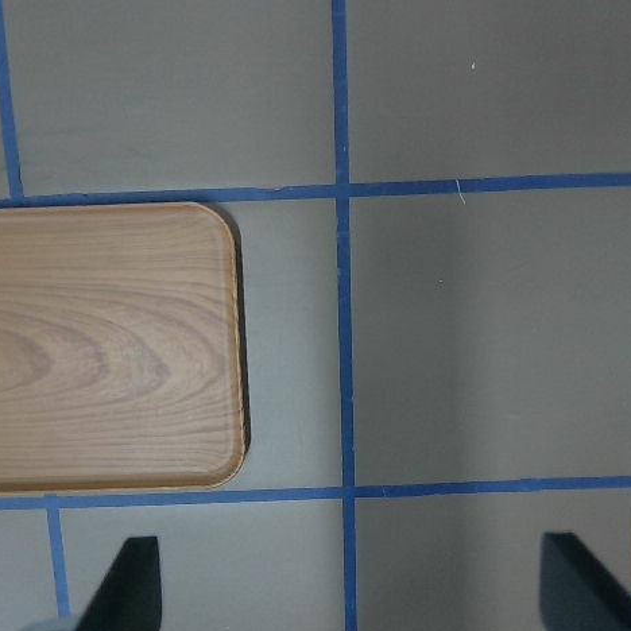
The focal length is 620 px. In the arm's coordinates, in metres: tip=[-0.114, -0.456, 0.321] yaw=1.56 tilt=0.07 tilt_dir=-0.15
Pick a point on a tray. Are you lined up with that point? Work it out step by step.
Tray: at (53, 349)
Spot straight below the gripper: (317, 328)
Offset right in the image ≈ -0.204 m
Offset up in the image ≈ -0.015 m
Image right, in the arm's axes = (cos(yaw), sin(yaw)) = (cos(1.56), sin(1.56)) = (0.011, 1.000)
Image up, in the arm's axes = (-sin(yaw), cos(yaw)) = (-1.000, 0.011)
Move = offset right · image right + offset up · image up = -0.204 · (0.011, 1.000) + (-0.015) · (-1.000, 0.011) = (0.013, -0.204) m
Goal = tip + move = (-0.114, -0.456) + (0.013, -0.204) = (-0.101, -0.660) m
Distance to move = √(0.013² + (-0.204)²) = 0.204 m
Lined up (within 0.02 m)? 0.204 ≥ 0.02, so no
